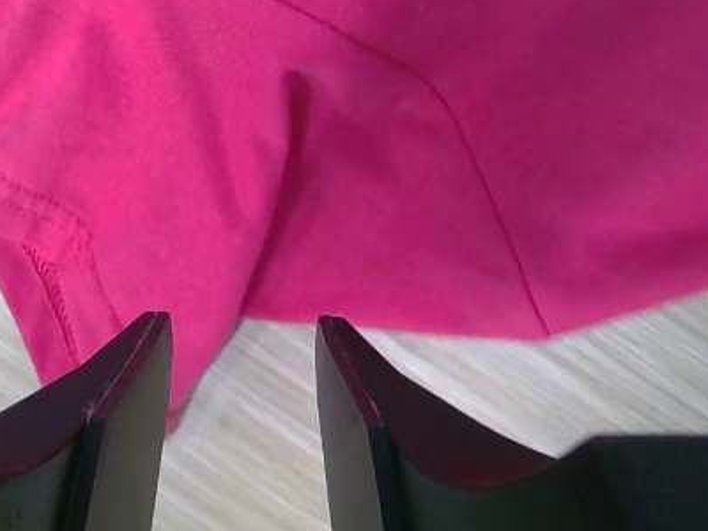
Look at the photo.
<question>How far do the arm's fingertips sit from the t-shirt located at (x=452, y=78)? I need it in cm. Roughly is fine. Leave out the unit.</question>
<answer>8</answer>
